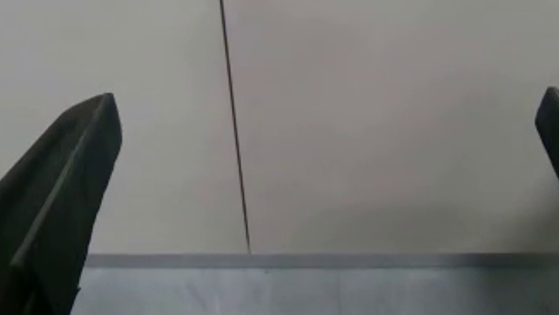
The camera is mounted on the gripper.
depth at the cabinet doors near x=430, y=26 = 490 millimeters
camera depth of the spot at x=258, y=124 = 577 millimeters
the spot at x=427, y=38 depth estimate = 499 millimeters
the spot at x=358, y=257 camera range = 846 millimeters
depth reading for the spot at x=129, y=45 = 503 millimeters
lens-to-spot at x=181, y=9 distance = 476 millimeters
